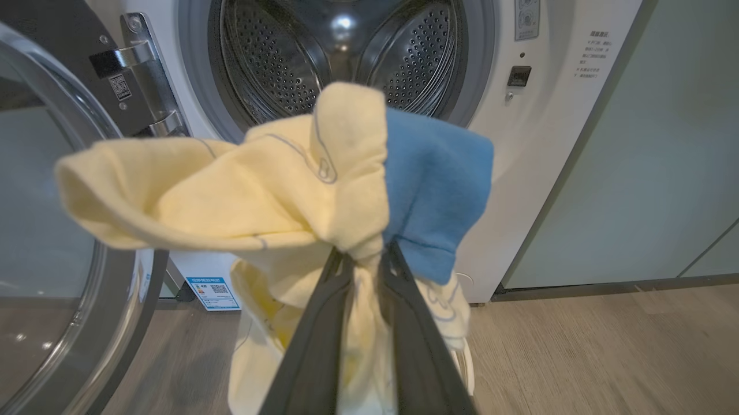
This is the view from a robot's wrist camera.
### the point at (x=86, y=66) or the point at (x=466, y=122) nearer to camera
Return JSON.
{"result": "point at (x=86, y=66)"}

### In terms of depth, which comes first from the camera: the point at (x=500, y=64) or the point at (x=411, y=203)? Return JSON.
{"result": "point at (x=411, y=203)"}

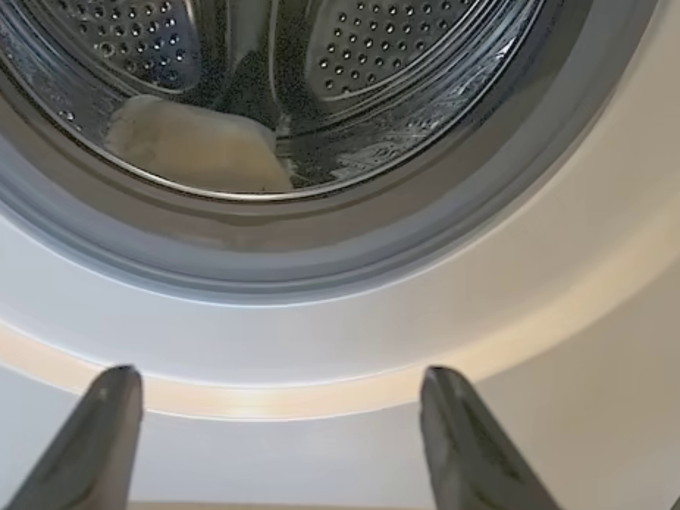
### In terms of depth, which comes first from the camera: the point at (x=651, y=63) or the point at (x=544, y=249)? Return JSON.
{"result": "point at (x=651, y=63)"}

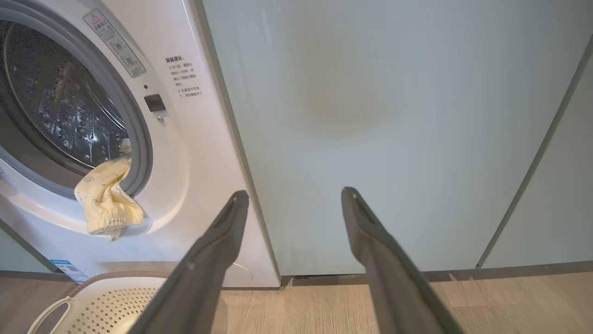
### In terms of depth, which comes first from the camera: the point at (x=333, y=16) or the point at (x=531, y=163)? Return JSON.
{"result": "point at (x=333, y=16)"}

